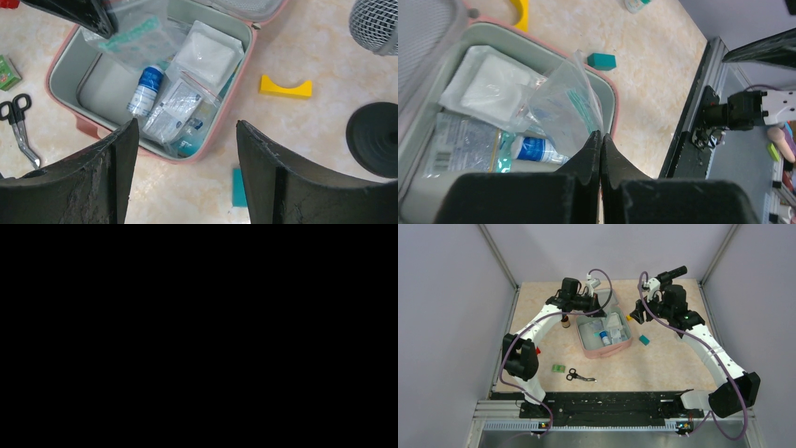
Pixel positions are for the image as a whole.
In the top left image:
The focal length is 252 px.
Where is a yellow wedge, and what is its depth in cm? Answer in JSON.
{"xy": [285, 87], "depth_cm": 40.5}
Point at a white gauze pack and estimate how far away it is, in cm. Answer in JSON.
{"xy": [206, 57], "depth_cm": 38.7}
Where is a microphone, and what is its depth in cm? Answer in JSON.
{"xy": [394, 13], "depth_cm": 14.8}
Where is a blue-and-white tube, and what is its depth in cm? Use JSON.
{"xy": [144, 89], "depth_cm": 38.3}
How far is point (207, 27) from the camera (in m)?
0.406
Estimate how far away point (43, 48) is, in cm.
46.6
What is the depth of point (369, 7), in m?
0.162
